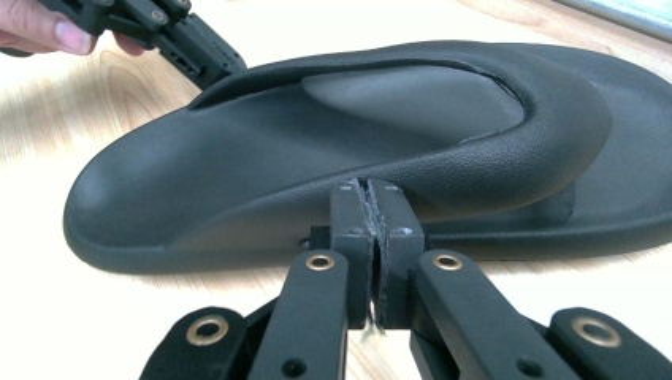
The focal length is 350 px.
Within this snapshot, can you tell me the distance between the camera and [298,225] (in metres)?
0.12

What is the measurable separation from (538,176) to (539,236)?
0.04 metres

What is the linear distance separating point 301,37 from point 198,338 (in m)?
0.22

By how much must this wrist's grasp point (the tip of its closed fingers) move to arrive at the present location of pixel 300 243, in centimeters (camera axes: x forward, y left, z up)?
(1.4, 2.2, -1.3)

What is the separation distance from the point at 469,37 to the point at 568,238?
0.459ft

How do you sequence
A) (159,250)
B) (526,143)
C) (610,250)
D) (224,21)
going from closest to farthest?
1. (526,143)
2. (610,250)
3. (159,250)
4. (224,21)

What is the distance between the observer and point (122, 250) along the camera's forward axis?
0.15 m

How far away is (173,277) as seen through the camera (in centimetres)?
16.6

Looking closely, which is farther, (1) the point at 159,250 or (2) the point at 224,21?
(2) the point at 224,21

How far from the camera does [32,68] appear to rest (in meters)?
0.29

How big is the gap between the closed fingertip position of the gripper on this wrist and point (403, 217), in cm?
3.3

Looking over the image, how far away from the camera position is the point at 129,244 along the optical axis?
15.1 cm

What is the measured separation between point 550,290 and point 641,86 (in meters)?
0.11

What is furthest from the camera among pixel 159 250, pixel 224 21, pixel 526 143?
pixel 224 21

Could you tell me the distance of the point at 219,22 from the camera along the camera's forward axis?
0.27 m

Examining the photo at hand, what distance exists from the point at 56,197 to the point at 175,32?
130 mm

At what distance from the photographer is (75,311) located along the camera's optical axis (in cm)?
16.8

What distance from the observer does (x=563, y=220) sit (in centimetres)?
12.1

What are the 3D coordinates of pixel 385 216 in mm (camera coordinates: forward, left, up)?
(81, -12, -6)

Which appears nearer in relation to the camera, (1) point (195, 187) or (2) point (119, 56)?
(1) point (195, 187)

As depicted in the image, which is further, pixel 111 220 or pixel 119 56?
pixel 119 56

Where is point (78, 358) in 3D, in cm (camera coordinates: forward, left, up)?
(15.5, 11.7, -7.7)

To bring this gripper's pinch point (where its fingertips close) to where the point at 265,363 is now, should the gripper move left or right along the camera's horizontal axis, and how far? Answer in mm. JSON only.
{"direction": "left", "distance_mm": 18}

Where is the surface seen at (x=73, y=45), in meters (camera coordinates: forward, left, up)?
(0.150, 0.115, 0.064)

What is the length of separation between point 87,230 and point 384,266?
0.502ft

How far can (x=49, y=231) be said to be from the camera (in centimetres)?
19.6

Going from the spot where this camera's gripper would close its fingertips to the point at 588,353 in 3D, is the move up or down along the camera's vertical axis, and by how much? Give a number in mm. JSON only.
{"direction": "down", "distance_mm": 18}
